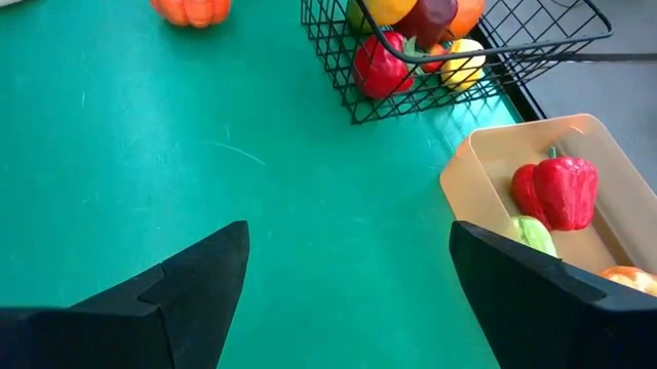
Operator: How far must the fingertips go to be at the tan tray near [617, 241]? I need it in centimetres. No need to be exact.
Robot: The gap is 39 centimetres.
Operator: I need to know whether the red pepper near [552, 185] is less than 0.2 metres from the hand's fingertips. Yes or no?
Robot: No
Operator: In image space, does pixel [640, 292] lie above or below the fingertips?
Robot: In the photo, pixel [640, 292] is below the fingertips.
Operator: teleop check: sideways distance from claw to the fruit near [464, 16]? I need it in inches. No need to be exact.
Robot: 6 inches right, roughly.
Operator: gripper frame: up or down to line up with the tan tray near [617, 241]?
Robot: Go down.
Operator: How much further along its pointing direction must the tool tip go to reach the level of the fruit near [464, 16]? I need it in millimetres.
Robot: 358 millimetres forward.
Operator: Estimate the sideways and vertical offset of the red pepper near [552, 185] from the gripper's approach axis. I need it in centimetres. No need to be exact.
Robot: Go 20 centimetres right and 6 centimetres down.
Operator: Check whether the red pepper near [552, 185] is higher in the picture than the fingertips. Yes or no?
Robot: Yes.
